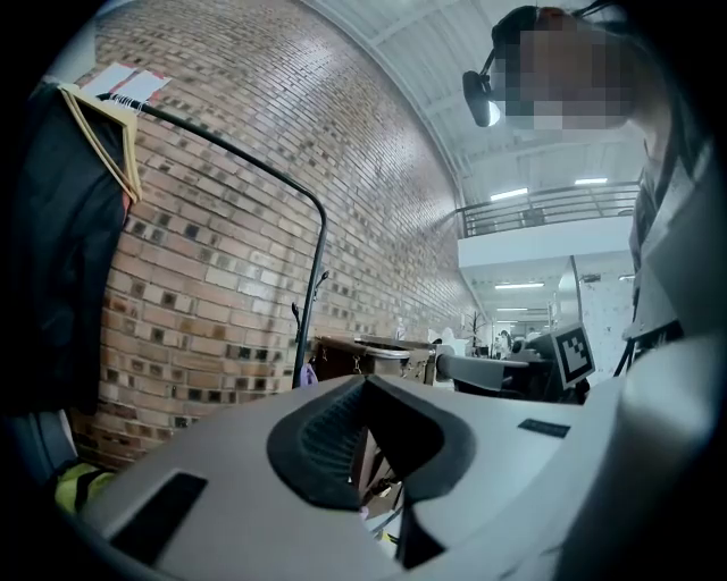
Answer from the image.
In camera coordinates, point x=259, y=347 has a depth of 23in.
A string stretched from point x=491, y=242 to point x=349, y=133 would measure 130in.
Of point x=412, y=369 and point x=349, y=133, the one nearer the lens is point x=412, y=369.
The camera sees point x=257, y=252 at a depth of 24in.
